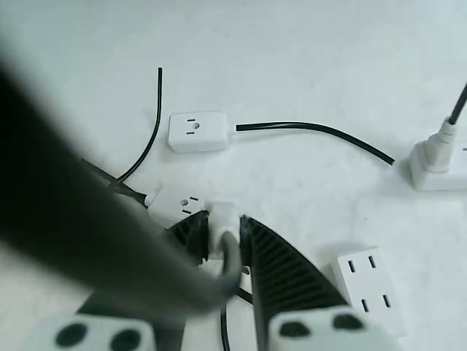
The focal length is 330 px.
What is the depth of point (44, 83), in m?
0.37
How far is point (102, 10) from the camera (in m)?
0.42
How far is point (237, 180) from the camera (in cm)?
26.4
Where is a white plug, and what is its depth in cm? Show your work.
Location: (195, 131)
Edge pixels: (169, 133), (234, 129)
Apparent size = sqrt((234 - 169)**2 + (133 - 129)**2) = 65 px
Real size ~ 5.5 cm
Depth = focal length * real size / apparent size = 330 * 5.5 / 65 = 27.9 cm
